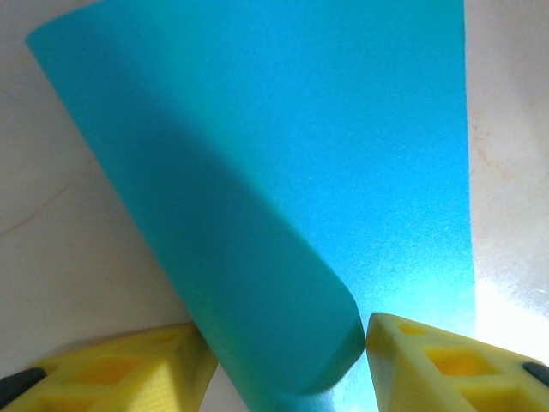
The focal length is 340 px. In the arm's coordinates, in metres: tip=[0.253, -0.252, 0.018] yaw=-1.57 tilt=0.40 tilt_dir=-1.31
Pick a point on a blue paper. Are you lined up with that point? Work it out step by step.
Blue paper: pixel (279, 142)
Going straight down, the gripper lands at: (280, 331)
Offset right in the image ≈ -0.002 m
Offset up in the image ≈ 0.053 m
Image right, in the arm's axes = (cos(yaw), sin(yaw)) = (cos(-1.57), sin(-1.57)) = (0.001, -1.000)
Image up, in the arm's axes = (-sin(yaw), cos(yaw)) = (1.000, 0.001)
Move = offset right × image right + offset up × image up = -0.002 × (0.001, -1.000) + 0.053 × (1.000, 0.001) = (0.053, 0.002) m
New position = tip + move = (0.253, -0.252) + (0.053, 0.002) = (0.306, -0.250) m
Distance to move = √(0.053² + 0.002²) = 0.053 m
Lined up (within 0.02 m)? 0.053 ≥ 0.02, so no
